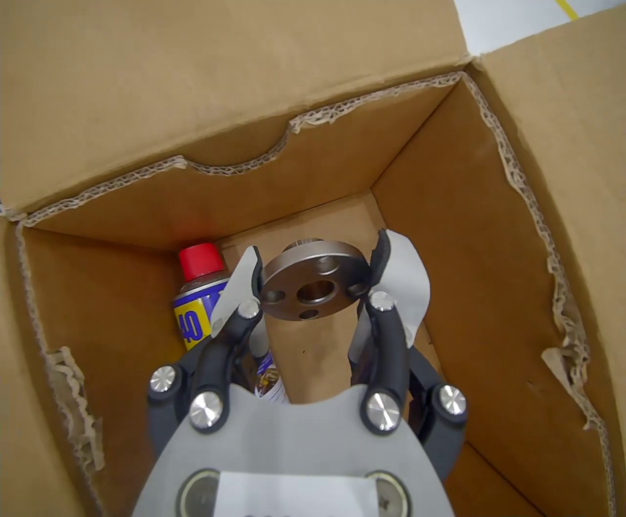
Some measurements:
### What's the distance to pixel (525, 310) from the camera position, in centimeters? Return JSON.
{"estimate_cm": 12}

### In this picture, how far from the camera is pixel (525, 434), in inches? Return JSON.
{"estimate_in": 6}

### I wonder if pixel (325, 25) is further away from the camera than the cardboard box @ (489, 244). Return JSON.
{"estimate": false}

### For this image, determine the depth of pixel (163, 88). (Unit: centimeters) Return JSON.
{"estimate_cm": 9}

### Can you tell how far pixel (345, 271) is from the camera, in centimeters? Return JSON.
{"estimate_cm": 11}

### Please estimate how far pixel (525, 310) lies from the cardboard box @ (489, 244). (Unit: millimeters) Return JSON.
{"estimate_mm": 40}

